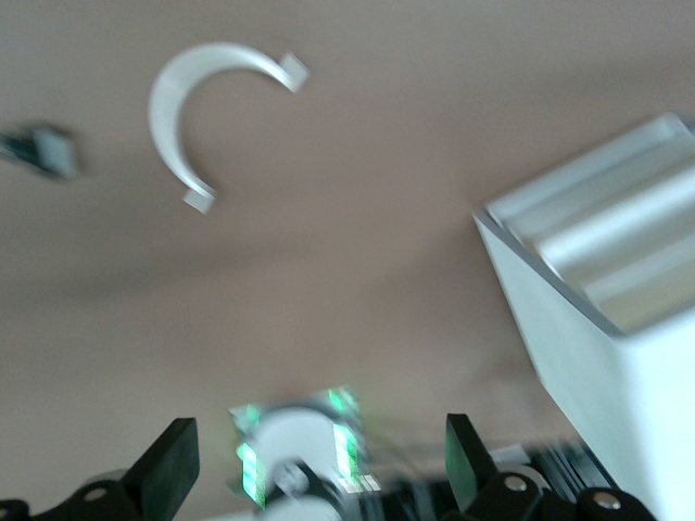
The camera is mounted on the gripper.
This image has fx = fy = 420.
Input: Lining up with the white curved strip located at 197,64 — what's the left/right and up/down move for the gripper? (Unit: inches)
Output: left: 5.8 and up: 9.6
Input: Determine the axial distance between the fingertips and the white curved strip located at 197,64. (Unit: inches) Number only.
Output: 11.2
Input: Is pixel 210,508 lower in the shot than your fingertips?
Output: yes
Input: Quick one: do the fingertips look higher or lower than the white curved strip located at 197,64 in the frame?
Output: lower
